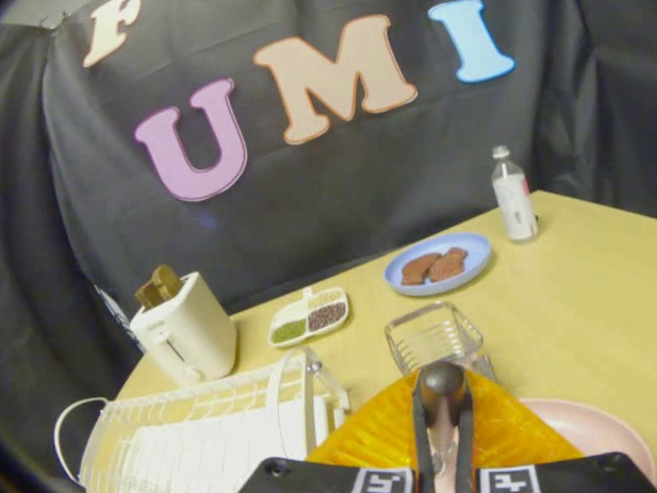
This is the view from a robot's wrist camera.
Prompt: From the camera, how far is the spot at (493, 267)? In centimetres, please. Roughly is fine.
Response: 58 centimetres

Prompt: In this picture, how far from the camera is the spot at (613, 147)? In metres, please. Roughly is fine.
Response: 0.83 metres

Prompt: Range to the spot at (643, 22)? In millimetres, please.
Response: 469 millimetres

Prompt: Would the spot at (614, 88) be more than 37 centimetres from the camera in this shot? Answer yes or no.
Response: yes

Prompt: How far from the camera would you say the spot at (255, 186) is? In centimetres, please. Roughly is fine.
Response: 89 centimetres

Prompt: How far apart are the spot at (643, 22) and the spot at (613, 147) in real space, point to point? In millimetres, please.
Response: 532 millimetres

